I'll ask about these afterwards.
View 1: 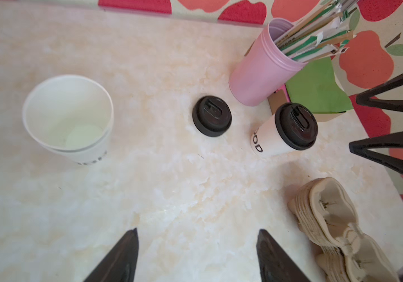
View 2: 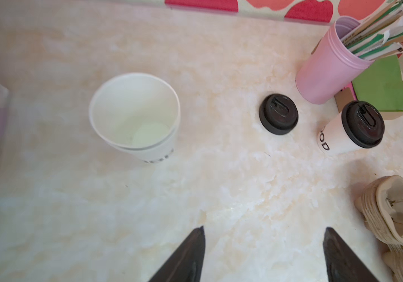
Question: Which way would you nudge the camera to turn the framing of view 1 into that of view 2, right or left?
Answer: Left.

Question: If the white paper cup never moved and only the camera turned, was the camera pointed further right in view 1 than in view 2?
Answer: Yes.

